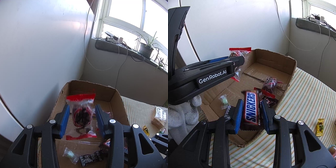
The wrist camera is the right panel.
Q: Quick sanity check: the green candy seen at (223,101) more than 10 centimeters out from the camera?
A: Yes
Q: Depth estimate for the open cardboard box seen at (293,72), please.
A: 17 centimeters
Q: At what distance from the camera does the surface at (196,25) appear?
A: 12 centimeters
